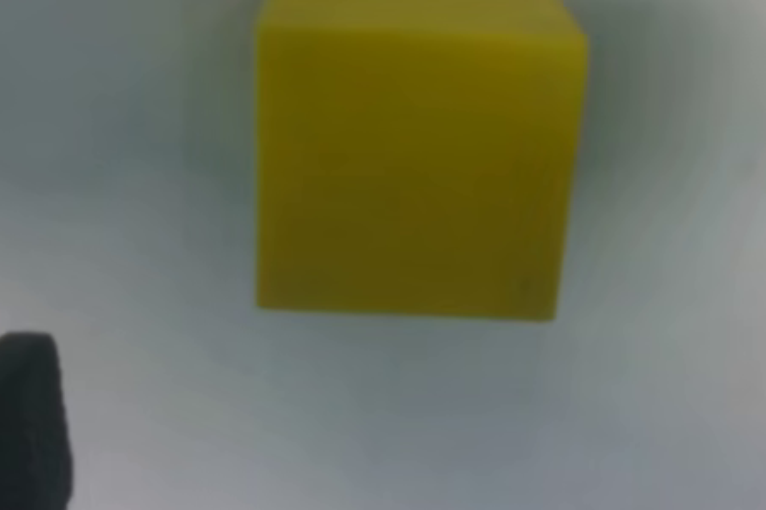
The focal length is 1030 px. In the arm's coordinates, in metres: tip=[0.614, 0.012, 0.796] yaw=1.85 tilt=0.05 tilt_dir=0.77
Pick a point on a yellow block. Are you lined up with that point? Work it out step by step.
Yellow block: at (421, 89)
Spot straight below the gripper: (431, 299)
Error right in the image: about -0.002 m
Error up in the image: about 0.030 m
Image right, in the arm's axes = (cos(yaw), sin(yaw)) = (cos(1.85), sin(1.85)) = (-0.276, 0.961)
Image up, in the arm's axes = (-sin(yaw), cos(yaw)) = (-0.961, -0.276)
Move = error right * image right + error up * image up = -0.002 * (-0.276, 0.961) + 0.030 * (-0.961, -0.276) = (-0.028, -0.010) m
Target = tip + move = (0.614, 0.012) + (-0.028, -0.010) = (0.586, 0.002) m
Length of the move = sqrt((-0.028)^2 + (-0.010)^2) = 0.030 m
Lined up (within 0.02 m)? 0.030 >= 0.02, so no
